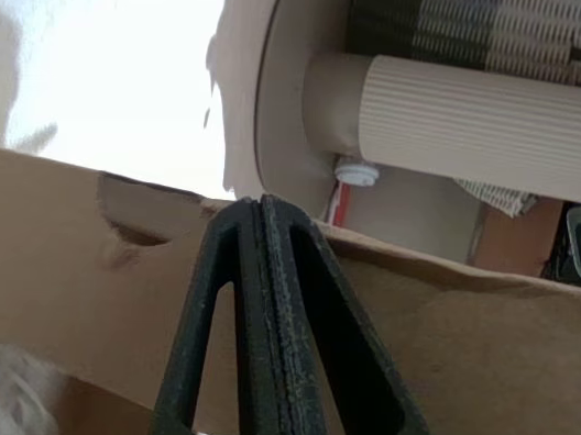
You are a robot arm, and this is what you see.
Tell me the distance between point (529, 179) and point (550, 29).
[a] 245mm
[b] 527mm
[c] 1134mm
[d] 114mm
[a] 245mm
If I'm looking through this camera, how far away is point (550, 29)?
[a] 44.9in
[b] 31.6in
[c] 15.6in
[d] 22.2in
[a] 44.9in
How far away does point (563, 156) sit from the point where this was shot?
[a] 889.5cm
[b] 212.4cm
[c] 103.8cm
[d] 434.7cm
[c] 103.8cm
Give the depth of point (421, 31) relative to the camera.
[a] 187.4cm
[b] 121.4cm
[b] 121.4cm
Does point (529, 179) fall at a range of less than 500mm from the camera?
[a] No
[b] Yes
[a] No
